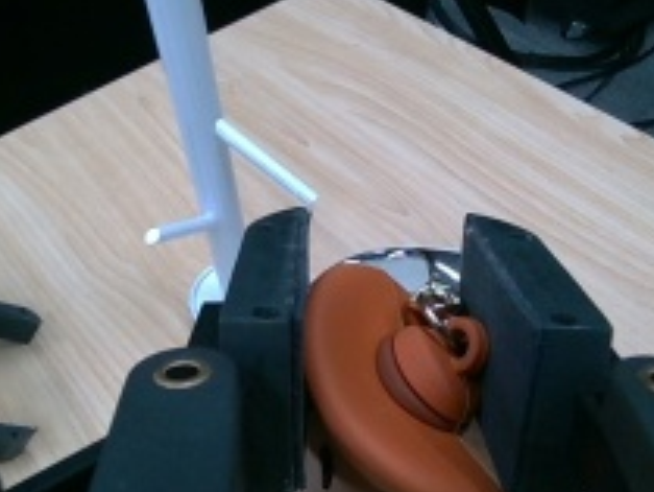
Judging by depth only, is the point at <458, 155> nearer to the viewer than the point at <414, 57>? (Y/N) Y
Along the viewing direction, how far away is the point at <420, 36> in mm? 570
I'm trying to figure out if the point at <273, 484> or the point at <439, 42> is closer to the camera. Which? point at <273, 484>
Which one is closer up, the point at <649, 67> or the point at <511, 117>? point at <511, 117>
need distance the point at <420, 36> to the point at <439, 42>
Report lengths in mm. 19
